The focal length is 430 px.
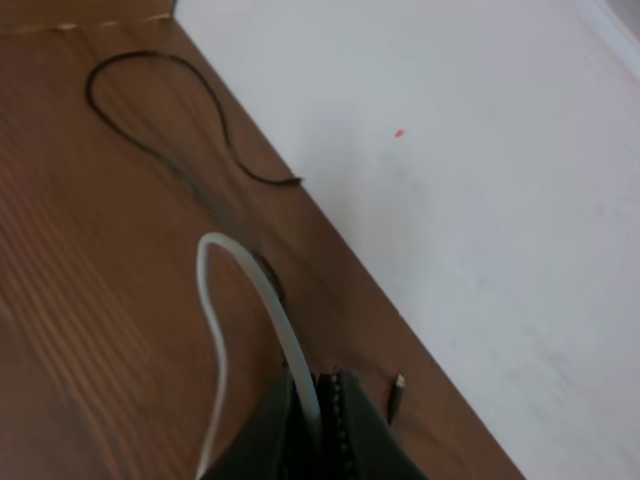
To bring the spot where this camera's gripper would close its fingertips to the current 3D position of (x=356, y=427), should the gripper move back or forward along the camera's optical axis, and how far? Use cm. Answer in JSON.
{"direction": "back", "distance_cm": 2.8}

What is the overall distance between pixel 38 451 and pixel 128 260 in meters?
0.177

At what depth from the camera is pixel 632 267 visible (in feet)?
1.189

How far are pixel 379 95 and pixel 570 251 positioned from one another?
23.7cm

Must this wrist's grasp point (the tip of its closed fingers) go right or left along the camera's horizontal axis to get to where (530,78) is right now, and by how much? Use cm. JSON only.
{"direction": "right", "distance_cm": 17.4}

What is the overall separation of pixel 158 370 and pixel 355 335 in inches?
8.86

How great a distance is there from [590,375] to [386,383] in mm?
209

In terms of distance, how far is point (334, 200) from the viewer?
21.83 inches

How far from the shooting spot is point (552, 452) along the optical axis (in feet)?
1.616

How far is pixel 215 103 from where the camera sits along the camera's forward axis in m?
0.572

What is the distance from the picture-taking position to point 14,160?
419 mm

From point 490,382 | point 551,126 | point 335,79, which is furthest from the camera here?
point 490,382

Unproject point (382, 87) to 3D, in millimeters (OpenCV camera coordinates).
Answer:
(63, -156, 443)

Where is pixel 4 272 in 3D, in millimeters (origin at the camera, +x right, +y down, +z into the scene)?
(-277, 29, 374)

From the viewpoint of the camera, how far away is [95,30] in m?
0.531

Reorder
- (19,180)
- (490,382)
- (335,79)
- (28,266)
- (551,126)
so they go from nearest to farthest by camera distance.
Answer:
(551,126) → (28,266) → (19,180) → (335,79) → (490,382)

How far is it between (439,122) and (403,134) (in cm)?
4.3

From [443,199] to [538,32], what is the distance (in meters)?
0.171

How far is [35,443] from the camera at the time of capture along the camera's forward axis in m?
0.334

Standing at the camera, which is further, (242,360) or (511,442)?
(511,442)

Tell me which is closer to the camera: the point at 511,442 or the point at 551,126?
the point at 551,126

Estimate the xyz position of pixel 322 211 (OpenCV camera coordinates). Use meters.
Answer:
(0.003, -0.038, 0.574)

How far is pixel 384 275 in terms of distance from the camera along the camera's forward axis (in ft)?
1.806

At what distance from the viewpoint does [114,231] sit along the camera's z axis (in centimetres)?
43.6

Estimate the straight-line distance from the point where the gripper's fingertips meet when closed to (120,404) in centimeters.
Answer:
34.5

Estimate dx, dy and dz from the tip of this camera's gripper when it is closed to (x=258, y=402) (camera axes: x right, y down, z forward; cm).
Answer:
(-6.0, 12.7, 33.5)
